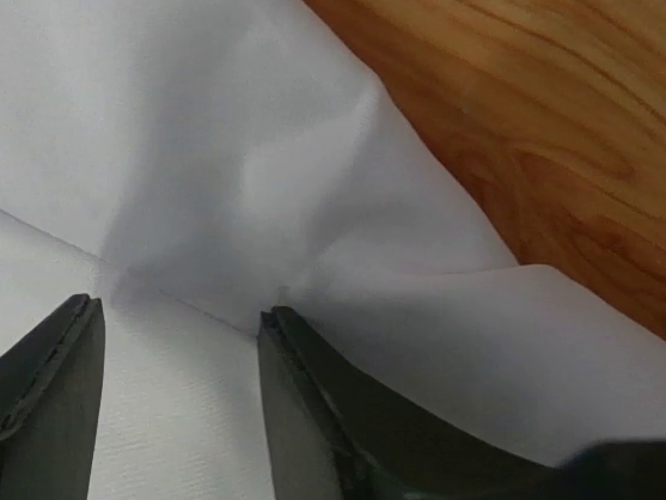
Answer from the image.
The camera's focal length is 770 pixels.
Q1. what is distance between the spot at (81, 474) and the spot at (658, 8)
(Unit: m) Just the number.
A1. 0.107

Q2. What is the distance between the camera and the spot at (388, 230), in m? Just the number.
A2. 0.125

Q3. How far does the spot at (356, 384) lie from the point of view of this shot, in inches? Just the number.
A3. 4.0

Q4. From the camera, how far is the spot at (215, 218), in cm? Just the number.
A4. 13.2

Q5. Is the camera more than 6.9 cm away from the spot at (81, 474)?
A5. Yes

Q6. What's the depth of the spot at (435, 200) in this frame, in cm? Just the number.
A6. 12.2

